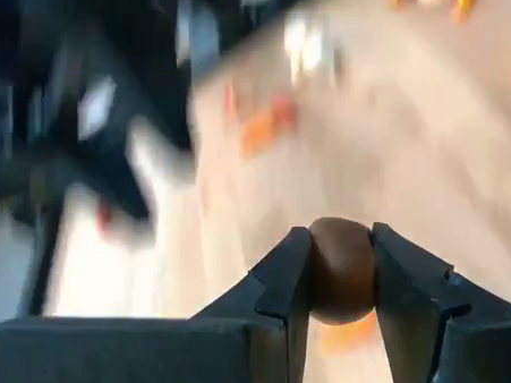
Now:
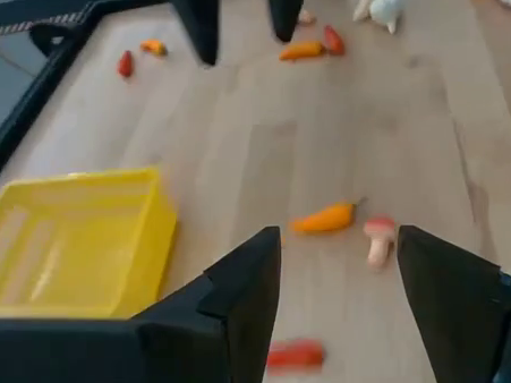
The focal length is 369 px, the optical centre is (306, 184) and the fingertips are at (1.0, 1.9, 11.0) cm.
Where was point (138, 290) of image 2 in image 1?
out of view
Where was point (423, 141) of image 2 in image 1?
[415, 177]
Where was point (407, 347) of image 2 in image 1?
out of view
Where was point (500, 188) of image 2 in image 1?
out of view
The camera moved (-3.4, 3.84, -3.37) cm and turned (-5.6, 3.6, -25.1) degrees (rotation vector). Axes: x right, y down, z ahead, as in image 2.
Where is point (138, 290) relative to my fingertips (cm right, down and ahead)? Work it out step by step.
Match in image 1: out of view, so can't triangulate
Depth ≈ 24.8 cm
Right of the camera = (x - centre x) · depth / focal length = (138 - 306) · 24.8 / 369 = -11.3 cm
Down from the camera = (y - centre y) · depth / focal length = (290 - 184) · 24.8 / 369 = 7.1 cm
From the fingertips = (right, down, depth) - fingertips = (-11.3, 7.1, 24.8) - (1.0, 1.9, 11.0) = (-12.3, 5.2, 13.8) cm
If I closed now, would that point be between the fingertips? no
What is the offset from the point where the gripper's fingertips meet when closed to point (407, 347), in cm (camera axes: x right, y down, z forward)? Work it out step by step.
Match in image 1: out of view, so can't triangulate
Depth ≈ 22.9 cm
Right of the camera = (x - centre x) · depth / focal length = (407 - 306) · 22.9 / 369 = 6.3 cm
Down from the camera = (y - centre y) · depth / focal length = (347 - 184) · 22.9 / 369 = 10.1 cm
From the fingertips = (right, down, depth) - fingertips = (6.3, 10.1, 22.9) - (1.0, 1.9, 11.0) = (5.3, 8.2, 11.9) cm
If I closed now, would that point be between the fingertips? no
